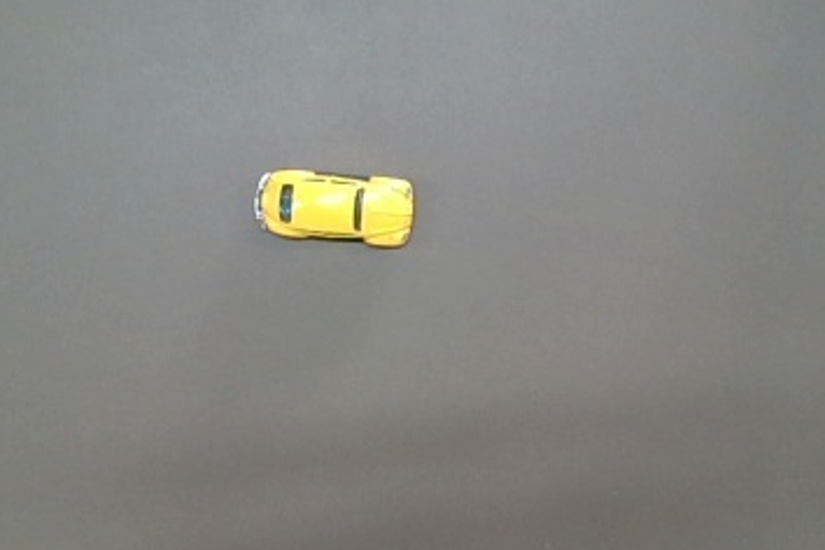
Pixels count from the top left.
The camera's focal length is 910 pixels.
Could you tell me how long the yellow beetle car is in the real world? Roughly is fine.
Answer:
11 centimetres
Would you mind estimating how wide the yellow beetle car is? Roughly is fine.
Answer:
4 centimetres
